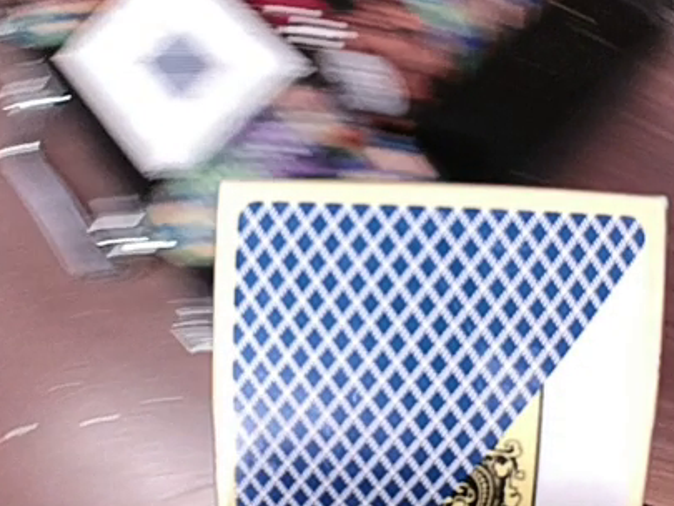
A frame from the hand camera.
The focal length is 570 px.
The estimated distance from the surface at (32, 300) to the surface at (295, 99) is 162 mm.
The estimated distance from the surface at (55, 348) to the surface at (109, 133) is 103 mm.
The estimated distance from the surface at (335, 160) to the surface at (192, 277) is 83 mm.
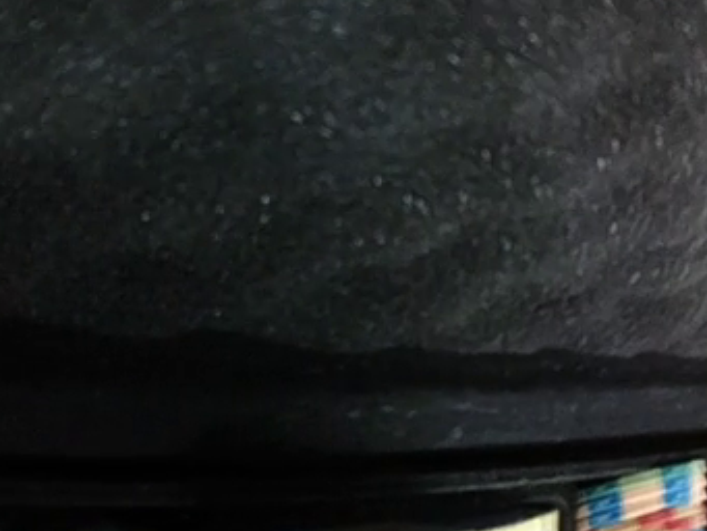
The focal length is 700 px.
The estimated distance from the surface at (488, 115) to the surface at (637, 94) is 20 mm.
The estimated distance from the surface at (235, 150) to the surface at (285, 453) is 59 mm.
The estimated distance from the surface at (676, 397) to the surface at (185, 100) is 145 mm.
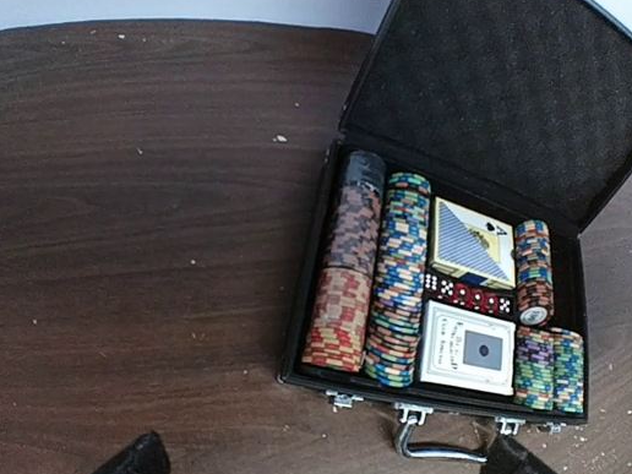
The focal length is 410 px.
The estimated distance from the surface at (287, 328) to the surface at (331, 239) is 73 mm.
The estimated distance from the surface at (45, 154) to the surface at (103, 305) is 147 mm.
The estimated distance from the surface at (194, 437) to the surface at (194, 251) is 137 mm.
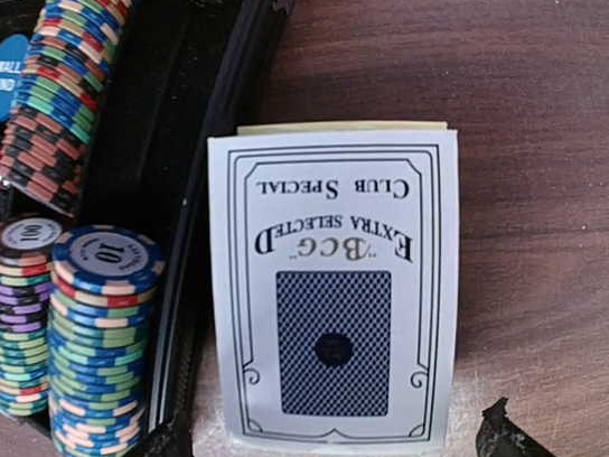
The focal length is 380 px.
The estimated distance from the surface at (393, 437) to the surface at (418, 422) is 8 mm.
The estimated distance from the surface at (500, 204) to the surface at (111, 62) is 149 mm.
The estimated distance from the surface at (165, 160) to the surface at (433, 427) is 125 mm.
